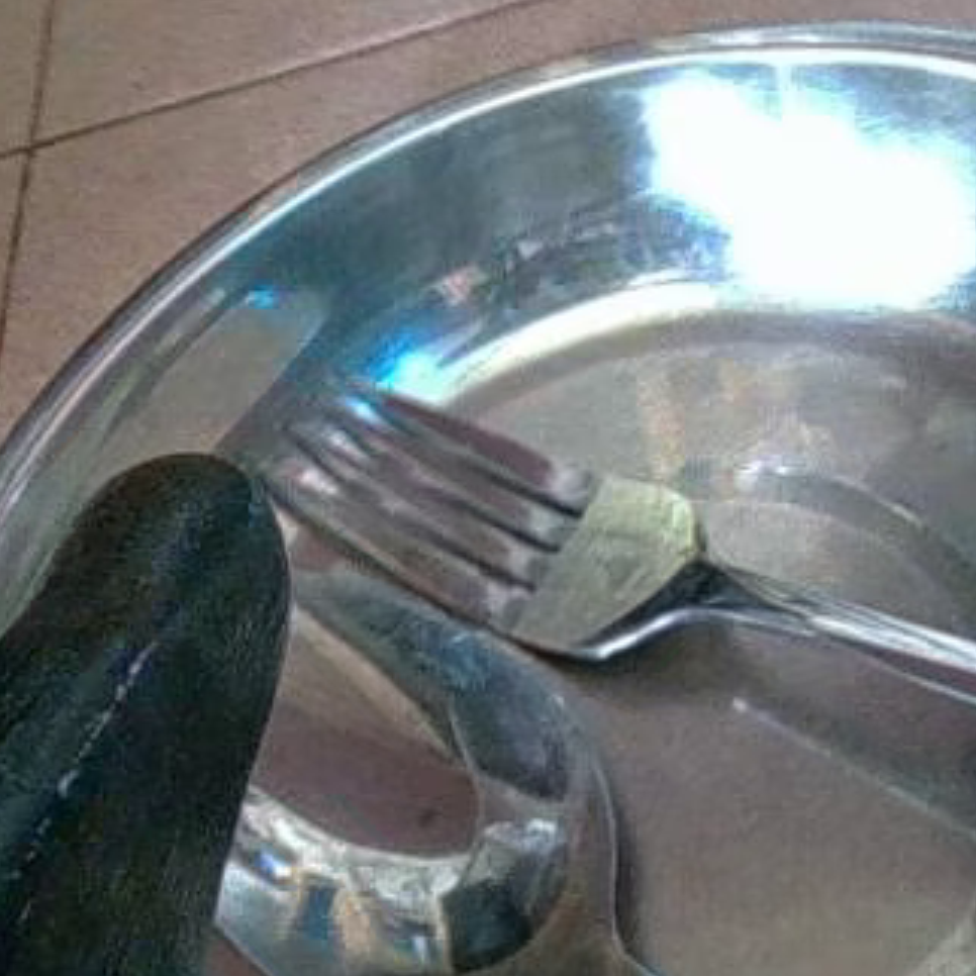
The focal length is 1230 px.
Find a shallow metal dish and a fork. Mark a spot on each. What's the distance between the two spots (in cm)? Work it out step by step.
Shallow metal dish: at (874, 289), depth ≈ 16.4 cm
Fork: at (577, 562), depth ≈ 15.2 cm
Offset in the image plane ≈ 5.3 cm
Depth offset = 16.4 − 15.2 = 1.2 cm
Total distance = √(offset in the image plane² + depth offset²) = √(5.3² + 1.2²) = 5.4 cm
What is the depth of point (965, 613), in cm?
14.4
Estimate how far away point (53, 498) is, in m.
0.154
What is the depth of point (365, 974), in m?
0.125
